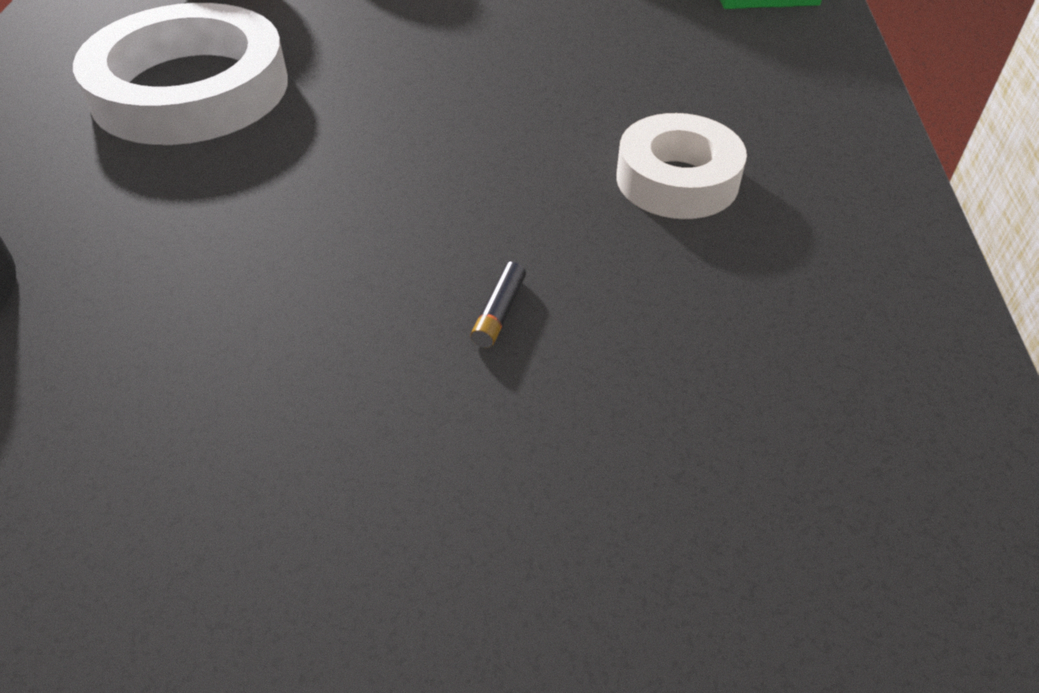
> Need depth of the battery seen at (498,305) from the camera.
0.359m
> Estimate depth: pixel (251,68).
0.458m
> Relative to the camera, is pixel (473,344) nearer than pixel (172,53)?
yes
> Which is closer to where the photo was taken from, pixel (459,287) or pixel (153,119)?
pixel (459,287)
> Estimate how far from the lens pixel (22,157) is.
0.444m
